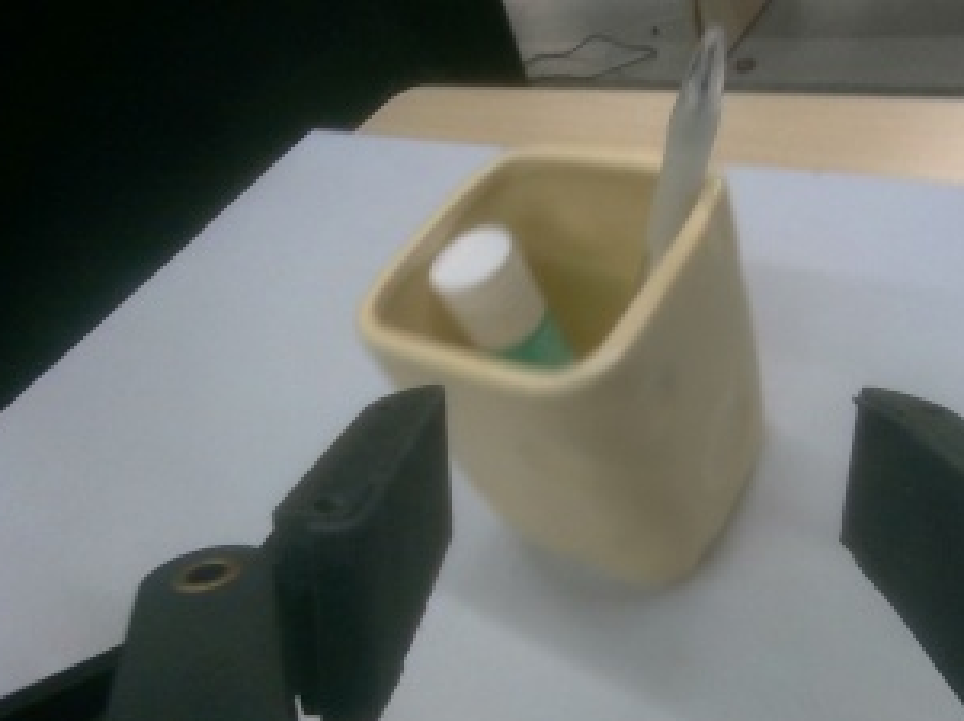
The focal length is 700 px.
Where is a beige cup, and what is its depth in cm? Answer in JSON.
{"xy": [606, 443], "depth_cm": 16.2}
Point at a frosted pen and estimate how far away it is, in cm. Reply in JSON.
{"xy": [693, 129], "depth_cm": 16.5}
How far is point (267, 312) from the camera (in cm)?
40.0
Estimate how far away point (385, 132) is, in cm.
54.6
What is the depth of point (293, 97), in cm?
121.8
